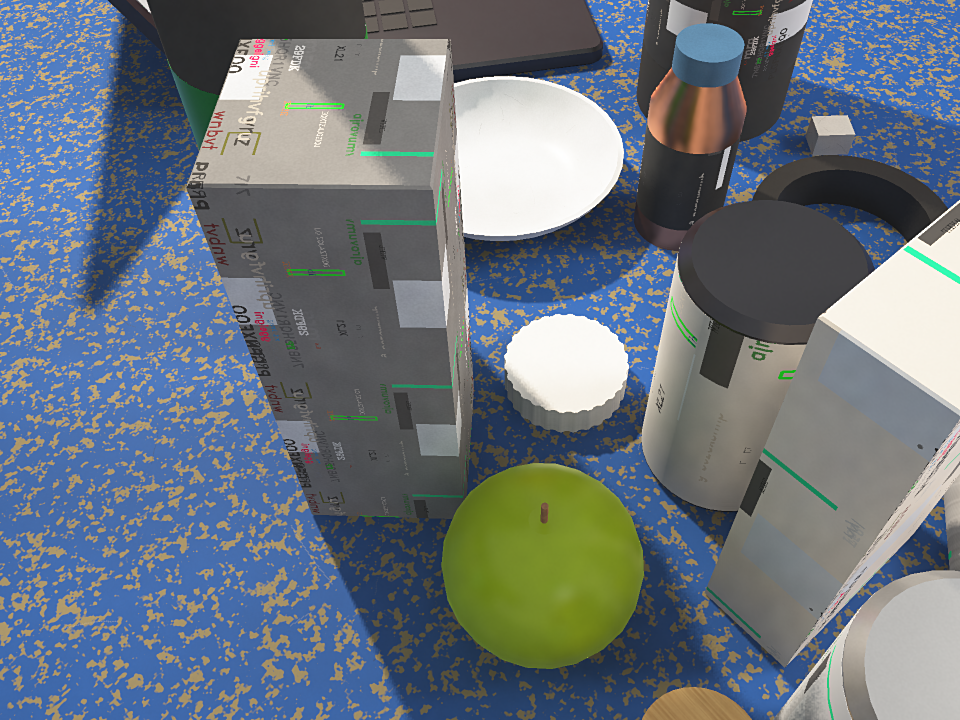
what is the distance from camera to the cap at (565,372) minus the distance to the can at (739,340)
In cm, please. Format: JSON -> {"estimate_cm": 11.7}
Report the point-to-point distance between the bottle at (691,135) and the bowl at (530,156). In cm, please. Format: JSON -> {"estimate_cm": 12.4}
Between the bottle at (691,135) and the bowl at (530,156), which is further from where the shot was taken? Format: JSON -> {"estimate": "bowl"}
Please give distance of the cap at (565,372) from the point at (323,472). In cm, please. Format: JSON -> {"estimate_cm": 12.0}
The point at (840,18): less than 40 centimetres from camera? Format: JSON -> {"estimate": false}
